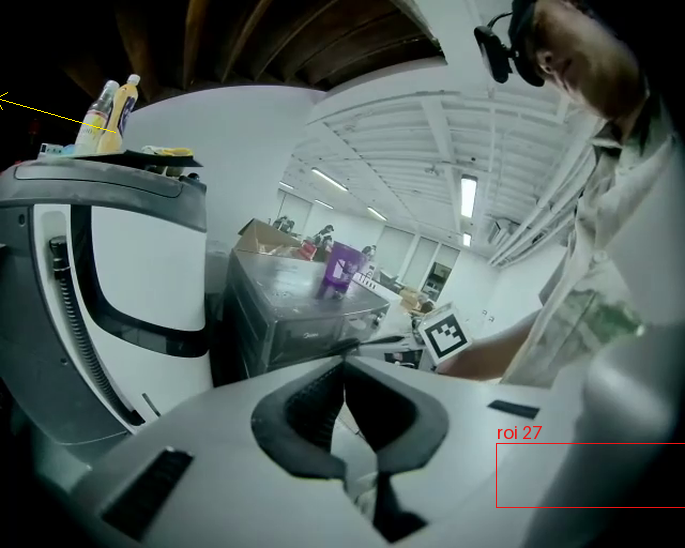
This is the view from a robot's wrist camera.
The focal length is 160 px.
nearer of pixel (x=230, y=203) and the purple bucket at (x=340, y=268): The purple bucket at (x=340, y=268)
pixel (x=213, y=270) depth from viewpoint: 37.8 inches
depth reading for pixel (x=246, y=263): 21.7 inches
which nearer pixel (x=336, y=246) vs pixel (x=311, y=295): Pixel (x=311, y=295)
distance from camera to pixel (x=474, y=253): 160.5 inches
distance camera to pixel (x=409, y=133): 63.0 inches
